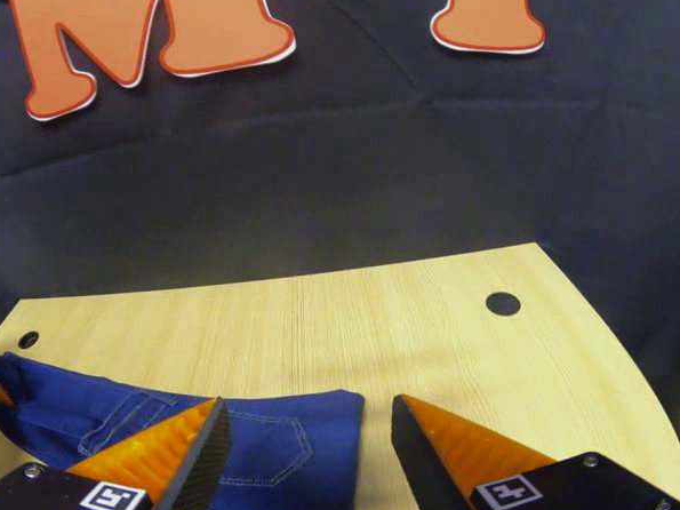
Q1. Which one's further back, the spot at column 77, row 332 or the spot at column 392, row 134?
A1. The spot at column 77, row 332.

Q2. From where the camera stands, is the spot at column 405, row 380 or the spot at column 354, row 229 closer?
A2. The spot at column 405, row 380.

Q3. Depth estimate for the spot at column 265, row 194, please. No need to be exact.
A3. 0.50 meters.

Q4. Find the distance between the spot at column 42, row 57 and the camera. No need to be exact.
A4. 0.28 meters.

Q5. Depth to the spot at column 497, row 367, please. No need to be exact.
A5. 0.42 meters.

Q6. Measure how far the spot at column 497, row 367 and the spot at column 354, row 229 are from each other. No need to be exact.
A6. 0.31 meters.

